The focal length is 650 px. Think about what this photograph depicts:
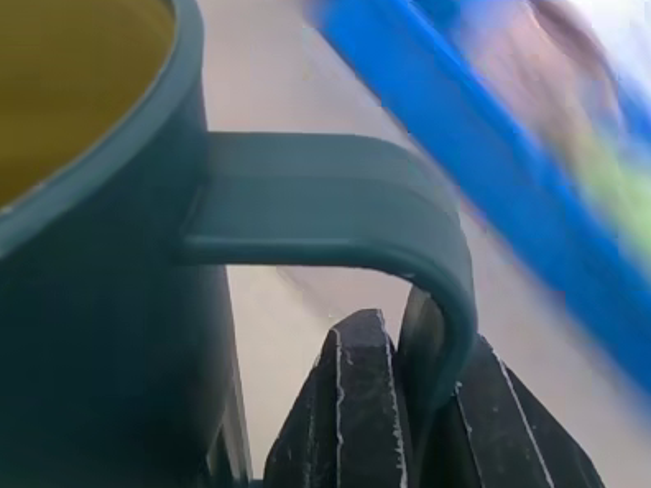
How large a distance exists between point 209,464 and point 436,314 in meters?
0.036

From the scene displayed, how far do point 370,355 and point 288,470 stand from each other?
1.8cm

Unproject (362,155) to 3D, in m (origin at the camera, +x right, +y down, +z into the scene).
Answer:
(0.004, -0.010, 0.074)

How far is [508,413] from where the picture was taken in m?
0.068

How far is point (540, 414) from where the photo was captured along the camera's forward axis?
0.068 metres

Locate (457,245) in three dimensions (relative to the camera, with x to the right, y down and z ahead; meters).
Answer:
(0.013, 0.000, 0.064)

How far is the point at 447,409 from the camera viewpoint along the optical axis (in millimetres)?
70

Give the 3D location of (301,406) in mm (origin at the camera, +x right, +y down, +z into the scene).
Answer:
(-3, 19, 74)

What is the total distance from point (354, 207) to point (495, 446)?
2.8cm

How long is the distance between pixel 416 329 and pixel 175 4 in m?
0.044

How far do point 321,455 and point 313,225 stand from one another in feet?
0.075

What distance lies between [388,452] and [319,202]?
26mm

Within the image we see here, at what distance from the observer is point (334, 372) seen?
7.5cm

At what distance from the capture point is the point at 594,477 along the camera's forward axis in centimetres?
6.2

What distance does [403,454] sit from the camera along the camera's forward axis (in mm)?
64

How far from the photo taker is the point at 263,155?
72 mm

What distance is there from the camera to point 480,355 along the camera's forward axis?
0.247ft

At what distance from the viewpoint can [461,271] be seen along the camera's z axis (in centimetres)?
6.2
